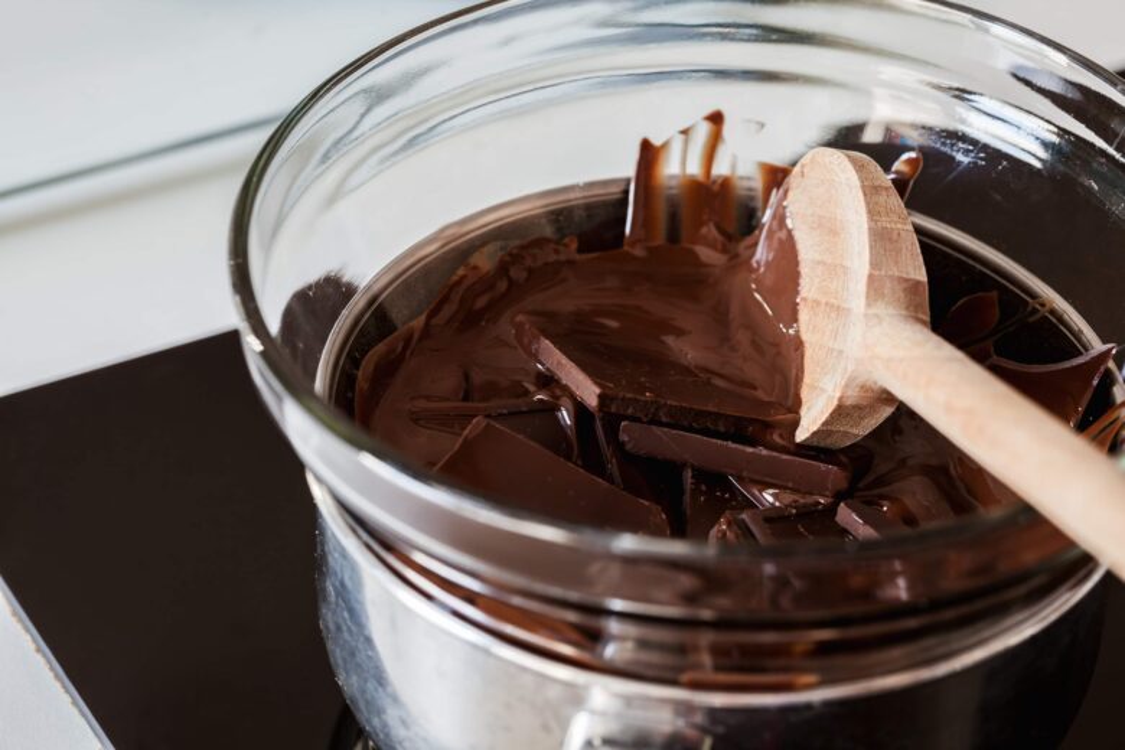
Out of the surface at (805, 482) and the surface at (619, 41), which is closer in?
=> surface at (805, 482)
I'm wondering how far the chocolate shard near (639, 375) is from the surface at (896, 430). Give it in mm. Digits only.
=> 52
what depth is the chocolate shard near (639, 375) at
Give it in mm. Digits only.
=> 408
What is the distance between the camera and the surface at (768, 268) in mm? Digits only.
=> 432
Find the depth of the surface at (896, 430). Give it in mm. Digits only.
=> 409
